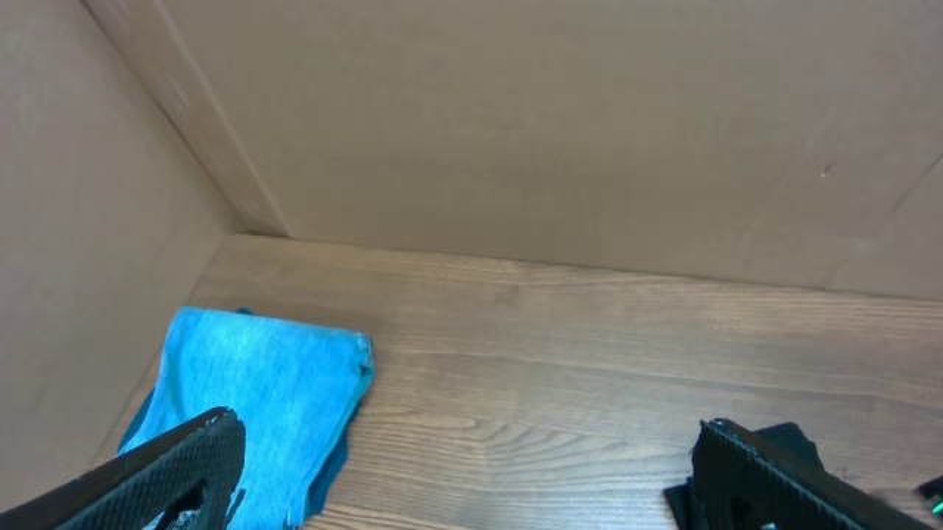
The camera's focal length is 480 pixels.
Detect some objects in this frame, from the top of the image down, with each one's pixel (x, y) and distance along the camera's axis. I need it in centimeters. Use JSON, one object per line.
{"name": "blue cloth", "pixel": [295, 389], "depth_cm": 55.0}
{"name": "blue cloth", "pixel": [317, 493], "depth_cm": 53.5}

